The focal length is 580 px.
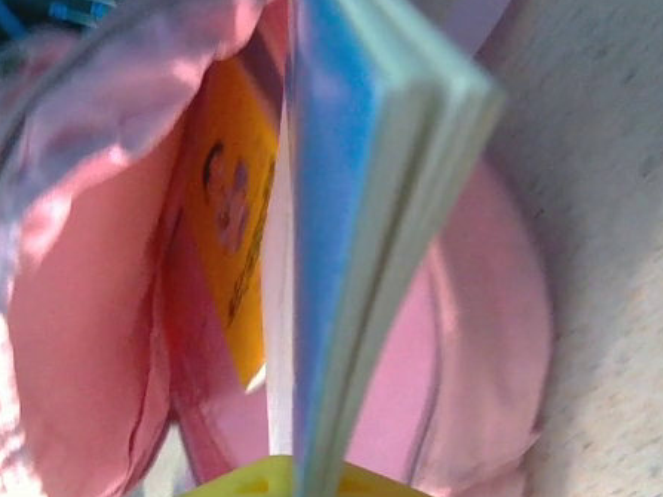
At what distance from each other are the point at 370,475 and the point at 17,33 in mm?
699

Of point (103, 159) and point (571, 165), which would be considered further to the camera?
point (571, 165)

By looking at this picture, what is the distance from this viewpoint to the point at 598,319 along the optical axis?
0.235m

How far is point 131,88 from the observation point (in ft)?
0.637

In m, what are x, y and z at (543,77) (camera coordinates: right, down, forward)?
(0.093, -0.075, 0.264)

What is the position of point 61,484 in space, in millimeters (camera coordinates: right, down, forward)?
(-113, 99, 231)

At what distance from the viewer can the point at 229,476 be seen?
8.0 centimetres

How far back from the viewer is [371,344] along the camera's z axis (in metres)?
0.067

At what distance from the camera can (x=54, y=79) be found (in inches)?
7.59

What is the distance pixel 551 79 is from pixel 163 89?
166 mm

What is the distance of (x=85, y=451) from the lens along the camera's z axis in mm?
255

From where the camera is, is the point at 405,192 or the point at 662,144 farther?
the point at 662,144

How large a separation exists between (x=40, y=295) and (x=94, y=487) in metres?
0.115

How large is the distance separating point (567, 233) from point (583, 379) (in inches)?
2.36

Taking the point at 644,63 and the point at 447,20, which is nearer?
the point at 644,63

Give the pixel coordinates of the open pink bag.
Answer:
(70, 340)

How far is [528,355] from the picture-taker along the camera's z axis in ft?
0.770

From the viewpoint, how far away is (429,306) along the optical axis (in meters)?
0.223
